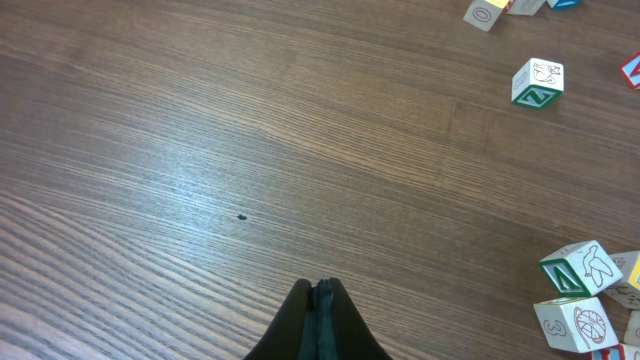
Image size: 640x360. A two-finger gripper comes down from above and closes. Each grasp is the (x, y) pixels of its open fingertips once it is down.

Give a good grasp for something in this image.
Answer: [[502, 72], [559, 110]]

